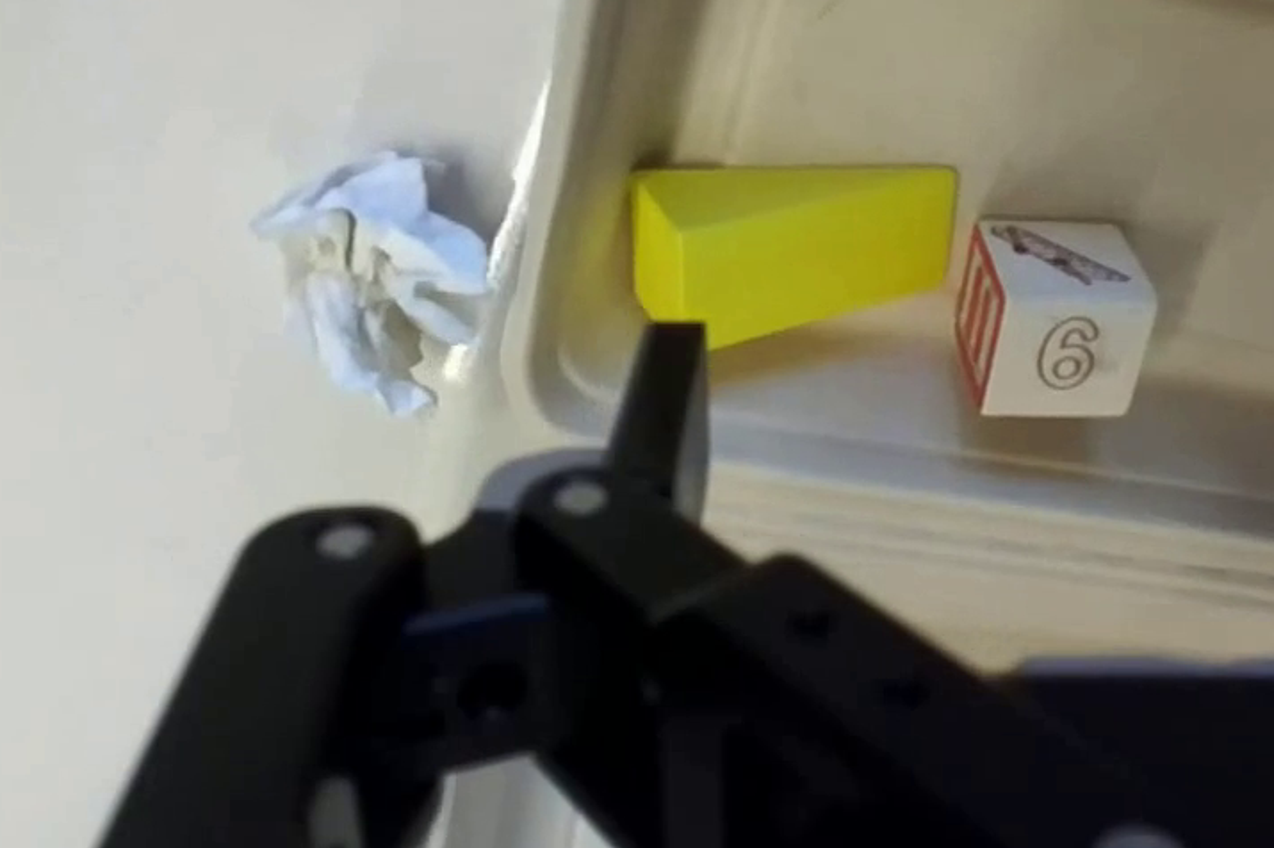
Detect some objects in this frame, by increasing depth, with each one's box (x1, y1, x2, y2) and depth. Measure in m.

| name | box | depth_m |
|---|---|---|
| crumpled white paper | [253, 150, 488, 415] | 0.243 |
| yellow block | [631, 167, 957, 347] | 0.245 |
| white alphabet block | [957, 219, 1156, 417] | 0.247 |

